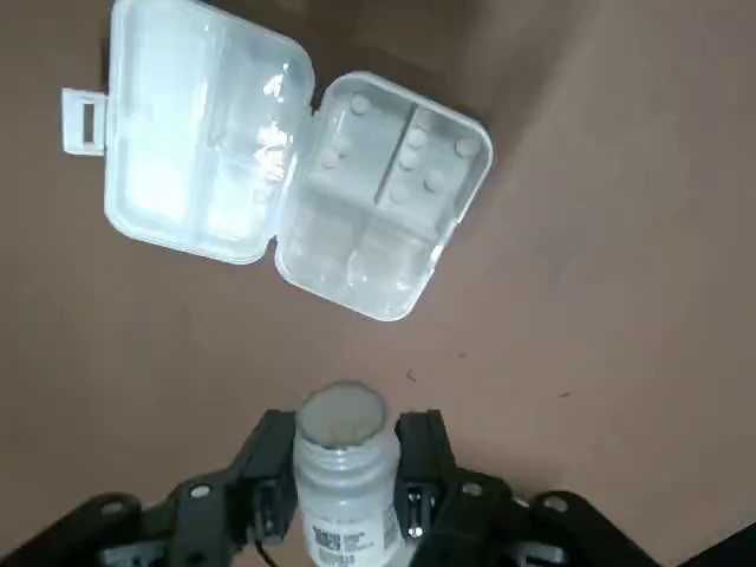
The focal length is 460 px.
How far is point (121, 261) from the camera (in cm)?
25.7
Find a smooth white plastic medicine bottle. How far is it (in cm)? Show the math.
Position in the image: (341, 478)
Edge pixels: (295, 482), (397, 471)
Size in the image = √((397 - 295)² + (482 - 471)²) = 103 px
True size ≈ 2.6 cm
Distance = focal length × true size / size in the image = 460 × 2.6 / 103 = 11.6 cm
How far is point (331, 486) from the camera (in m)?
0.111
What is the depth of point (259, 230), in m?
0.224
